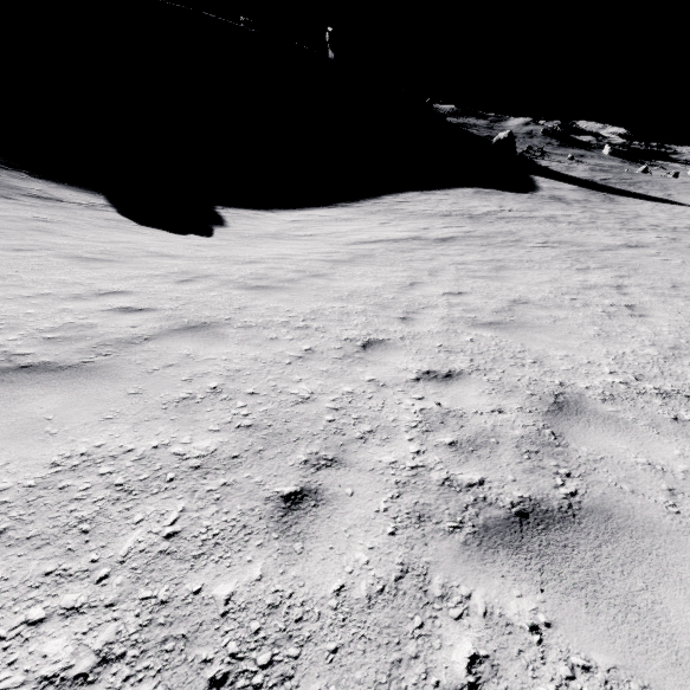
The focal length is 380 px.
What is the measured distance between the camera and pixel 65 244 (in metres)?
9.24

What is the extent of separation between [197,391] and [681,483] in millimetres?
3747

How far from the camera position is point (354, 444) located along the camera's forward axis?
280 cm

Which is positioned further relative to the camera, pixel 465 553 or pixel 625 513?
pixel 625 513

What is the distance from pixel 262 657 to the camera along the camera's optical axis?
146 cm

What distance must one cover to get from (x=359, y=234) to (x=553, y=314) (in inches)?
466

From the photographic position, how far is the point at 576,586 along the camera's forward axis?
74.2 inches

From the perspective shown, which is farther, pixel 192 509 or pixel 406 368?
pixel 406 368

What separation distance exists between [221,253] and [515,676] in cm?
1107

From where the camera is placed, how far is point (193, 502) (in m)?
2.12

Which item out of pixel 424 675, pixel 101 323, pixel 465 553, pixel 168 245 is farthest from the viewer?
pixel 168 245

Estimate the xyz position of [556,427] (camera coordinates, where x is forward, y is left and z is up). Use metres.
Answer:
(3.23, -1.80, -0.71)

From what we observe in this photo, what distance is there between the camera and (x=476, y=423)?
3.21 metres

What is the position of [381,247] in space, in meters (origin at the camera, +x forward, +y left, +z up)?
(14.13, -1.35, 3.59)

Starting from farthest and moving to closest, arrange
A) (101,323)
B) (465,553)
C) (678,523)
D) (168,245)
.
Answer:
(168,245)
(101,323)
(678,523)
(465,553)

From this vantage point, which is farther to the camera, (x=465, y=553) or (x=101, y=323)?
(x=101, y=323)

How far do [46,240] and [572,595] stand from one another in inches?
473

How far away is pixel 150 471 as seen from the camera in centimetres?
231

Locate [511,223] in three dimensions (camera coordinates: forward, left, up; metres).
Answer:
(21.20, -9.21, 6.72)

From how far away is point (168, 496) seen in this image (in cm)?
214

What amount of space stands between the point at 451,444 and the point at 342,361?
5.42 feet

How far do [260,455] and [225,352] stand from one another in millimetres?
1813

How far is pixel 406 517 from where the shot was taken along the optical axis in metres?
2.17
